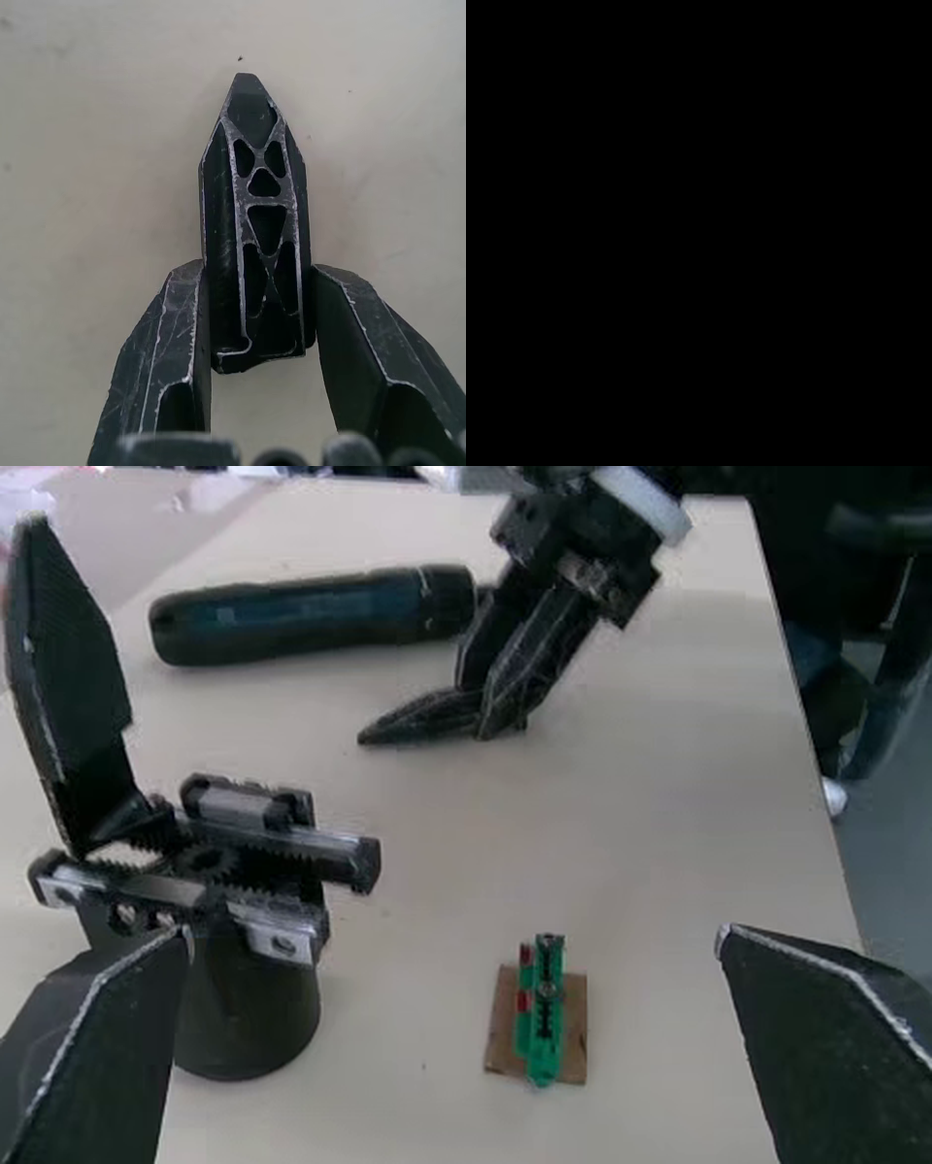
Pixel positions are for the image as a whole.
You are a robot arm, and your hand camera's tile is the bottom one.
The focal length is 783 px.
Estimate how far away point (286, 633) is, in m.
0.401
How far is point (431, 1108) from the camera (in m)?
0.214
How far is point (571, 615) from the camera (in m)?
0.315
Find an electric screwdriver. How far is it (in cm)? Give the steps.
Position in the image: (309, 613)
Edges: (309, 578), (318, 649)
Size in pixels = sqrt((318 - 309)^2 + (649 - 578)^2) = 72 px
True size: about 3.5 cm
Depth = focal length * true size / size in pixels = 783 * 3.5 / 72 = 38.1 cm
